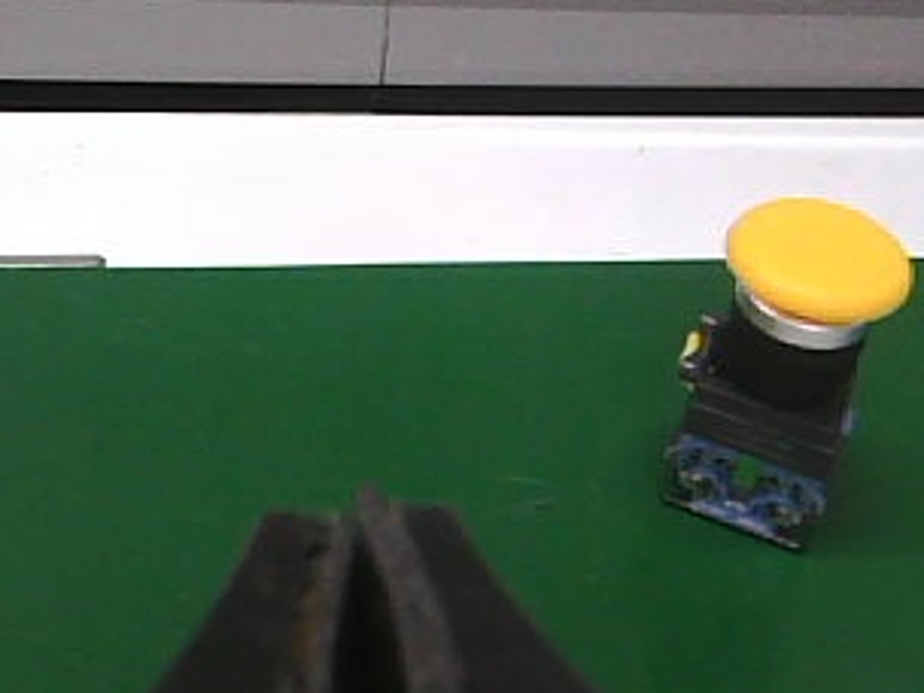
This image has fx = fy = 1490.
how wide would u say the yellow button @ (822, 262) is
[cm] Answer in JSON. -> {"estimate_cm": 3.8}
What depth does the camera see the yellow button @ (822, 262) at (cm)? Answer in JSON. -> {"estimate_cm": 32.5}
